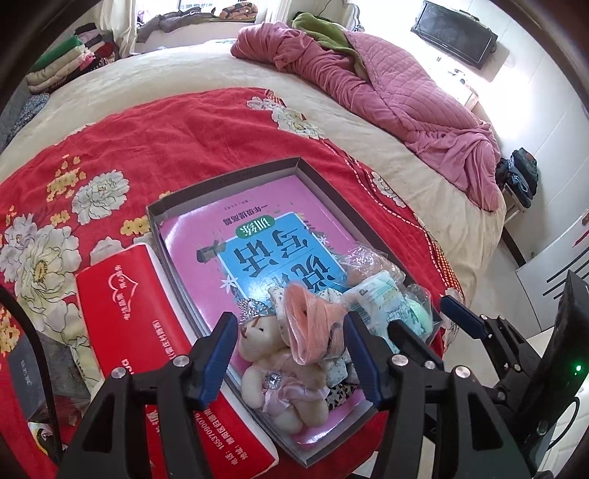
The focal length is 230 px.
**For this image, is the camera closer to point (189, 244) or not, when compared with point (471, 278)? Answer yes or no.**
Yes

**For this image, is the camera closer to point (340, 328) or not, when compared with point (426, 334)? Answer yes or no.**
Yes

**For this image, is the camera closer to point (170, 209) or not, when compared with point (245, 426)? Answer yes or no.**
No

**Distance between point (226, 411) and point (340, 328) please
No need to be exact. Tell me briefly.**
Around 9cm, point to point.

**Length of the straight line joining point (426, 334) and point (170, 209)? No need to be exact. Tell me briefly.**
31cm

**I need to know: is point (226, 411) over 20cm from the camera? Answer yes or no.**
No

